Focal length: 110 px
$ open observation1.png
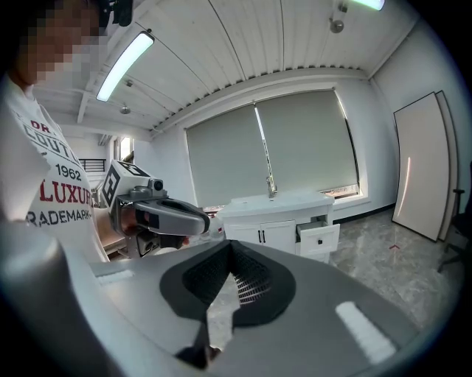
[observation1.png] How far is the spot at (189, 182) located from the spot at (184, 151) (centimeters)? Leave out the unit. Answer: 76
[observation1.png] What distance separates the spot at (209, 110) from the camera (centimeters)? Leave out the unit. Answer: 206
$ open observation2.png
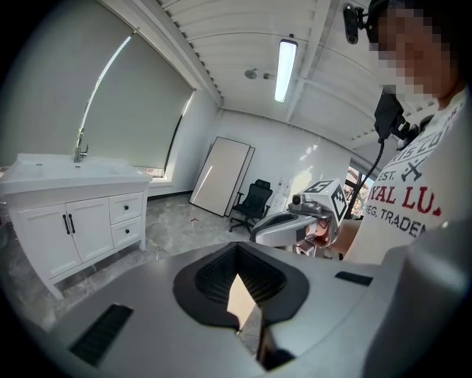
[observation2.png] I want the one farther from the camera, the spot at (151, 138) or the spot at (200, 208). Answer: spot at (200, 208)
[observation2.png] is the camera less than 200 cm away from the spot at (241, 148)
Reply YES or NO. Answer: NO
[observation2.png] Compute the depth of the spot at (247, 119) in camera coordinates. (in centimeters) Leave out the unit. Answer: 291
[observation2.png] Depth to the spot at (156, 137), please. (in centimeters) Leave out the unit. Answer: 182
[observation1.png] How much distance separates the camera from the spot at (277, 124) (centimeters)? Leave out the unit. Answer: 191
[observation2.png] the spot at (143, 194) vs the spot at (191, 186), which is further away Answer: spot at (191, 186)
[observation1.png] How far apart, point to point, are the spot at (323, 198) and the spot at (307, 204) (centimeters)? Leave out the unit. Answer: 17
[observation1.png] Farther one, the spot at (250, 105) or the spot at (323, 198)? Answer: spot at (250, 105)
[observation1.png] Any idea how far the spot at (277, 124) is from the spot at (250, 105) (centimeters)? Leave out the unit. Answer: 70
